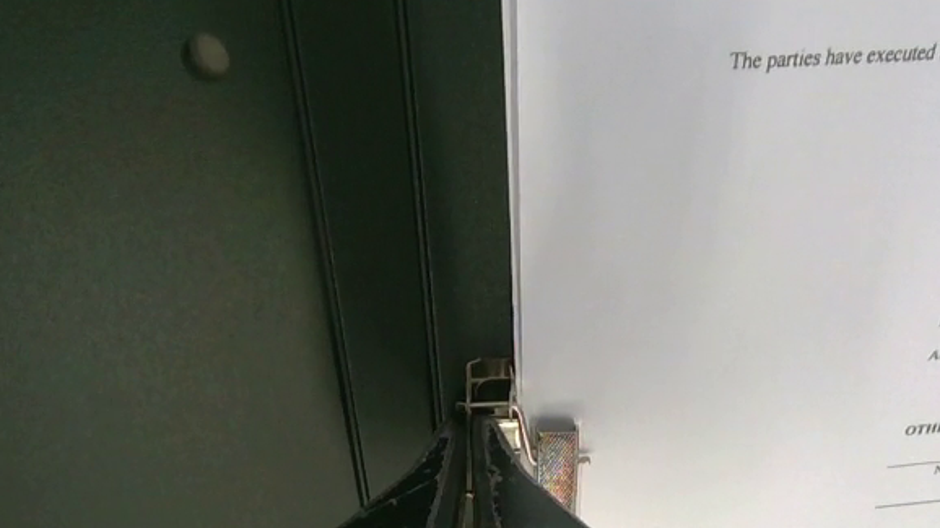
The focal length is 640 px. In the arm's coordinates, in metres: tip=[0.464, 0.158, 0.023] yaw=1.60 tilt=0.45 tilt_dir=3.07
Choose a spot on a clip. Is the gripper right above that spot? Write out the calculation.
Clip: at (488, 379)
Where the gripper would land: (468, 425)
Gap right in the picture ≈ 0.004 m
Gap up in the picture ≈ 0.013 m
Picture right, in the arm's axes = (cos(yaw), sin(yaw)) = (cos(1.60), sin(1.60)) = (-0.029, 1.000)
Picture up, in the arm's axes = (-sin(yaw), cos(yaw)) = (-1.000, -0.029)
Move = gap right * picture right + gap up * picture up = 0.004 * (-0.029, 1.000) + 0.013 * (-1.000, -0.029) = (-0.013, 0.004) m
Goal = tip + move = (0.464, 0.158) + (-0.013, 0.004) = (0.451, 0.162) m
Distance to move = sqrt((-0.013)^2 + 0.004^2) = 0.014 m
Lined up (within 0.02 m)? 0.014 < 0.02, so yes
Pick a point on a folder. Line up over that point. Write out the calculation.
Folder: at (160, 275)
Where the gripper would land: (468, 425)
Gap right in the picture ≈ -0.063 m
Gap up in the picture ≈ 0.039 m
Picture right, in the arm's axes = (cos(yaw), sin(yaw)) = (cos(1.60), sin(1.60)) = (-0.029, 1.000)
Picture up, in the arm's axes = (-sin(yaw), cos(yaw)) = (-1.000, -0.029)
Move = gap right * picture right + gap up * picture up = -0.063 * (-0.029, 1.000) + 0.039 * (-1.000, -0.029) = (-0.037, -0.064) m
Goal = tip + move = (0.464, 0.158) + (-0.037, -0.064) = (0.427, 0.094) m
Distance to move = sqrt((-0.037)^2 + (-0.064)^2) = 0.074 m
Lined up to begin with (within 0.02 m)? 0.074 >= 0.02, so no
